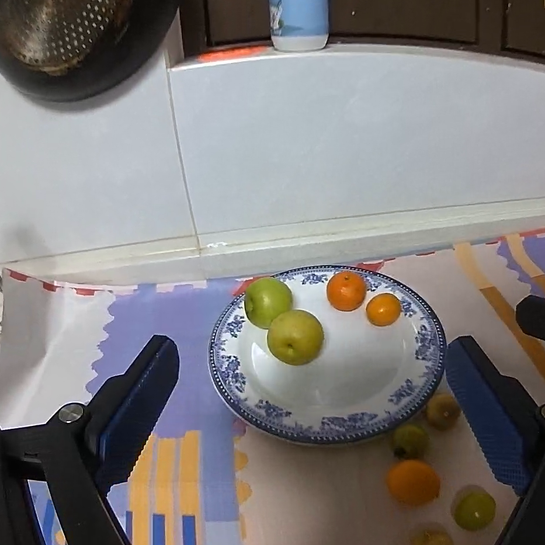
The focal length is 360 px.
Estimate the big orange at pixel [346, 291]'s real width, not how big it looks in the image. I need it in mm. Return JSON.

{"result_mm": 40}

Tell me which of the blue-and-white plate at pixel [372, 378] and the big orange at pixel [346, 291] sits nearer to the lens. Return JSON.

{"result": "blue-and-white plate"}

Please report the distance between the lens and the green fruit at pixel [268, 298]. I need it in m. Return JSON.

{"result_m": 0.327}

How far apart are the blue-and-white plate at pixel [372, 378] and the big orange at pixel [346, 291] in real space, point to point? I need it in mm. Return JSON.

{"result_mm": 94}

